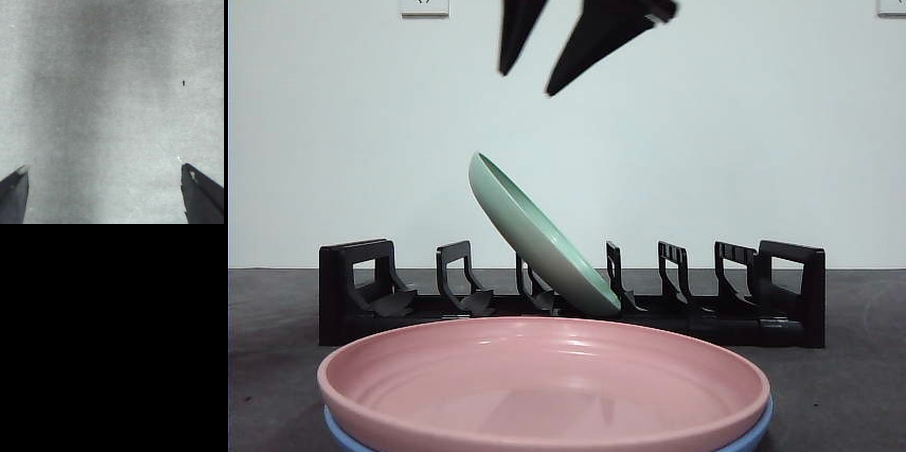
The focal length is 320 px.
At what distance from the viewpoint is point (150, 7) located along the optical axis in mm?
315

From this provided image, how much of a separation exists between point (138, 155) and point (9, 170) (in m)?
0.120

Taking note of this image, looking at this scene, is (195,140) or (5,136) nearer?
(5,136)

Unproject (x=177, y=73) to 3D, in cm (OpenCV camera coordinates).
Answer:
(6.4, -3.8, 31.5)

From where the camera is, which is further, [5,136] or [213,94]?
[213,94]

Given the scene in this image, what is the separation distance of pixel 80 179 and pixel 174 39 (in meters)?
0.164

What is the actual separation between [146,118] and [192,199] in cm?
20.1

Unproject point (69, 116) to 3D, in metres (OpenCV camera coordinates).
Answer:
(-0.040, 0.005, 0.300)

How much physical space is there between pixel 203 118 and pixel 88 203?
0.138 metres

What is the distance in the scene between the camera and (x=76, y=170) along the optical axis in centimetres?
29.8

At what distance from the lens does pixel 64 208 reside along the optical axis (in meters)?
0.295

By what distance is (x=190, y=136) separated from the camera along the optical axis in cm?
31.3

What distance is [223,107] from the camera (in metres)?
0.318

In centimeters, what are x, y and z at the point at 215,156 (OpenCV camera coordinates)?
(10.0, 4.3, 31.4)

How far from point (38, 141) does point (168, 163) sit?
125 millimetres

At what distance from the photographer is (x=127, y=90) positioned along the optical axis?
30.8 centimetres

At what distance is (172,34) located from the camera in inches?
12.44

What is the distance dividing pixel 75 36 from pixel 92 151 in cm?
11.2

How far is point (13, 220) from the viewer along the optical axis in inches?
4.21

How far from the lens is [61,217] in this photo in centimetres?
29.5
